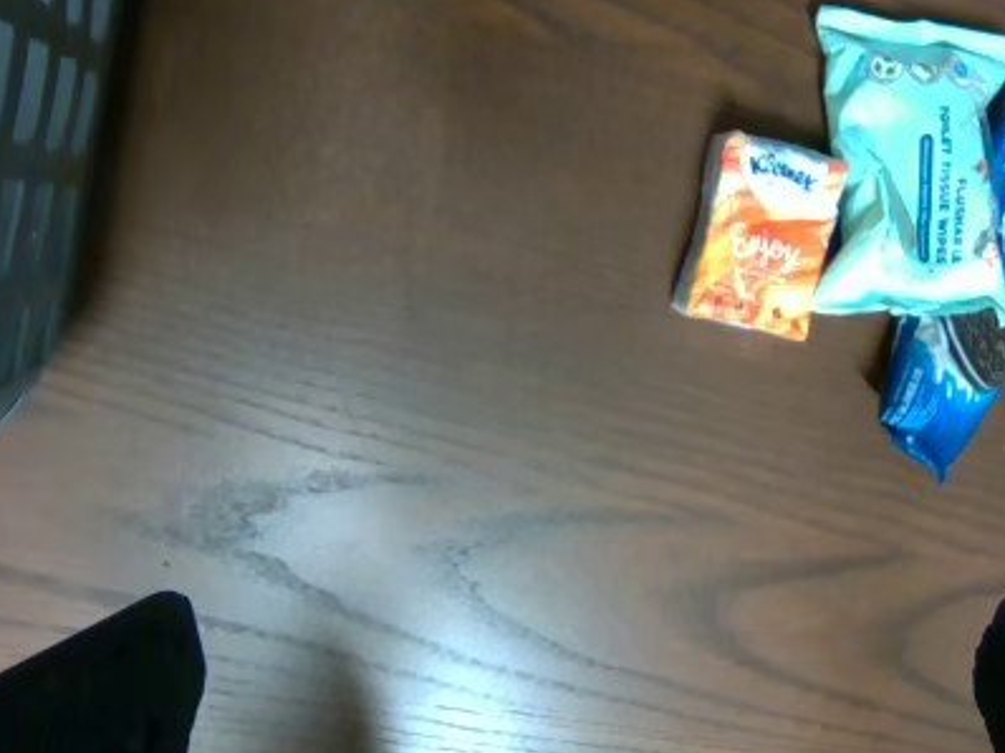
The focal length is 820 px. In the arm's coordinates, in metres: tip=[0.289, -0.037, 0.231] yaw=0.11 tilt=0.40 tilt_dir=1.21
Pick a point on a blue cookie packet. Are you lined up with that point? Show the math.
Blue cookie packet: pixel (958, 352)
Spot straight below the gripper: (469, 374)
Offset right in the image ≈ 0.195 m
Offset up in the image ≈ 0.012 m
Image right, in the arm's axes = (cos(yaw), sin(yaw)) = (cos(0.11), sin(0.11)) = (0.994, 0.110)
Image up, in the arm's axes = (-sin(yaw), cos(yaw)) = (-0.110, 0.994)
Move = offset right * image right + offset up * image up = 0.195 * (0.994, 0.110) + 0.012 * (-0.110, 0.994) = (0.193, 0.033) m
Target = tip + move = (0.289, -0.037) + (0.193, 0.033) = (0.482, -0.004) m
Distance to move = sqrt(0.193^2 + 0.033^2) = 0.196 m
Lined up (within 0.02 m)? 0.196 >= 0.02, so no
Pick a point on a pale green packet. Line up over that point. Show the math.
Pale green packet: pixel (917, 72)
Spot straight below the gripper: (469, 374)
Offset right in the image ≈ 0.167 m
Offset up in the image ≈ 0.120 m
Image right, in the arm's axes = (cos(yaw), sin(yaw)) = (cos(0.11), sin(0.11)) = (0.994, 0.110)
Image up, in the arm's axes = (-sin(yaw), cos(yaw)) = (-0.110, 0.994)
Move = offset right * image right + offset up * image up = 0.167 * (0.994, 0.110) + 0.120 * (-0.110, 0.994) = (0.153, 0.138) m
Target = tip + move = (0.289, -0.037) + (0.153, 0.138) = (0.442, 0.101) m
Distance to move = sqrt(0.153^2 + 0.138^2) = 0.206 m
Lined up to begin with (within 0.02 m)? 0.206 >= 0.02, so no
